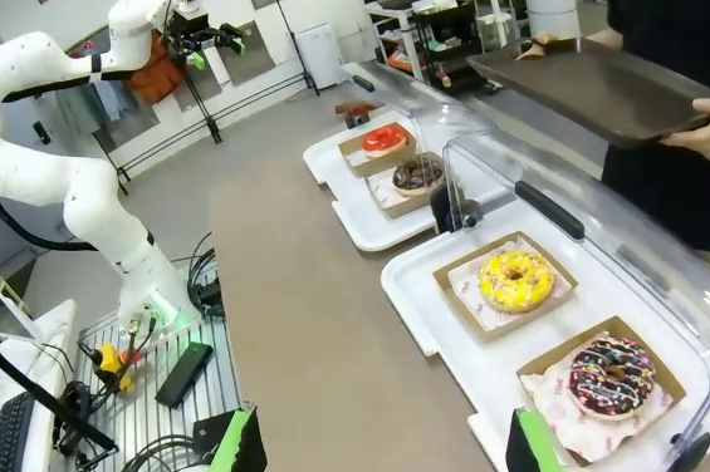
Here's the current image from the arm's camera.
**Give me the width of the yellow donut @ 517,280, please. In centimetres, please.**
About 9.3 cm.

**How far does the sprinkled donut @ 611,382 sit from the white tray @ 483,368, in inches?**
That's roughly 6.0 in.

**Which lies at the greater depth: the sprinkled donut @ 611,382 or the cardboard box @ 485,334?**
That's the cardboard box.

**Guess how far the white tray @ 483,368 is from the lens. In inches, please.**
The depth is 20.2 in.

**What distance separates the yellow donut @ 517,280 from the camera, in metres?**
Depth: 0.548 m.

